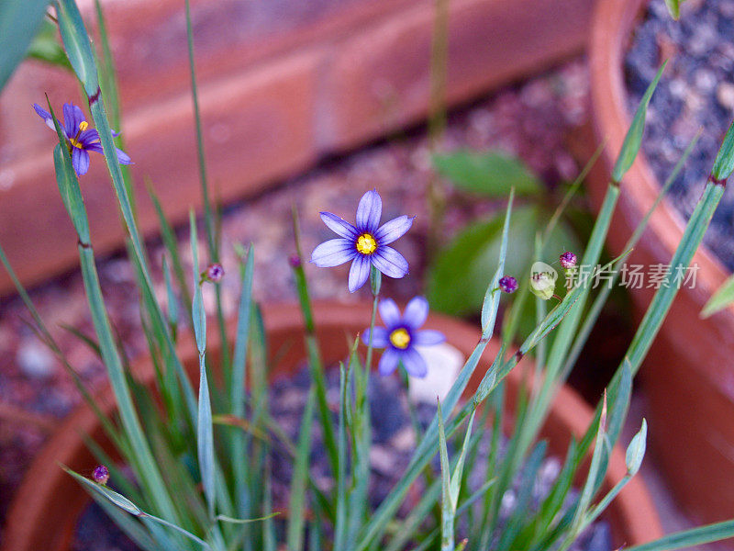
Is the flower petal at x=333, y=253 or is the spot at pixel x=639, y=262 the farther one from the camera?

the spot at pixel x=639, y=262

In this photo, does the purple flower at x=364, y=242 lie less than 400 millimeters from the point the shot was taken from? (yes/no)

yes

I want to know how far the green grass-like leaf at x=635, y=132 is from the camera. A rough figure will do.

approx. 218 millimeters

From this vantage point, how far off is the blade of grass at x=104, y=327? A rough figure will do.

approx. 208 millimeters

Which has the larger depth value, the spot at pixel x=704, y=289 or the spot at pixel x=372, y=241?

the spot at pixel x=704, y=289

